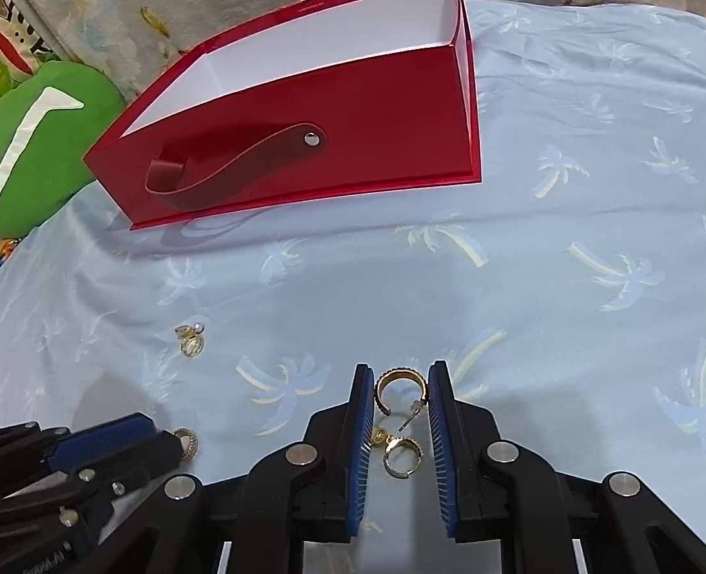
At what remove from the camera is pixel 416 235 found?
21.7 cm

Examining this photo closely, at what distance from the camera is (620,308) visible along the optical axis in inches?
5.92

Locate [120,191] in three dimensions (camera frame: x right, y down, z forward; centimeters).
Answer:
(-21.5, -8.5, 31.5)

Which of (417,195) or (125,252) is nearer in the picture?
(417,195)

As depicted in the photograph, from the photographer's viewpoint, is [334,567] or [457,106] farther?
[457,106]

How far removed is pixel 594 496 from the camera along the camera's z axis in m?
0.06

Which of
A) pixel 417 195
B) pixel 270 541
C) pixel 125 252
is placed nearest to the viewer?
pixel 270 541

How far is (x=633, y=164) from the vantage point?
0.21m

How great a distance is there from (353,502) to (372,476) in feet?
0.26

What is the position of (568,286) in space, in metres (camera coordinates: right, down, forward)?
(0.100, 0.000, 0.167)

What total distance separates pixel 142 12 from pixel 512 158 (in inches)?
22.69

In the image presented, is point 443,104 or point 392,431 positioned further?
point 443,104

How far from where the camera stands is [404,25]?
1.202ft

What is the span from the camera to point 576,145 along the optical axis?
23.7 centimetres

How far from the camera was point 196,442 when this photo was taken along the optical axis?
173mm

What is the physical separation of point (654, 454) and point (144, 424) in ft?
0.71

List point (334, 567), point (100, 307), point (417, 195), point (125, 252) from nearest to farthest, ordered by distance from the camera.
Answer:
point (334, 567), point (417, 195), point (100, 307), point (125, 252)

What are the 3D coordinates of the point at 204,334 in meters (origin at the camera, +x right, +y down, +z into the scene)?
(-0.086, 0.027, 0.219)

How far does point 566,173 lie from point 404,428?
0.610 feet

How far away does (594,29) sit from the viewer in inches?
11.92

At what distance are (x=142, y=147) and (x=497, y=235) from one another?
262 mm

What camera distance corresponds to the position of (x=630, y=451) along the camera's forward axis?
111 millimetres

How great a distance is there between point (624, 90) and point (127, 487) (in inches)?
17.38
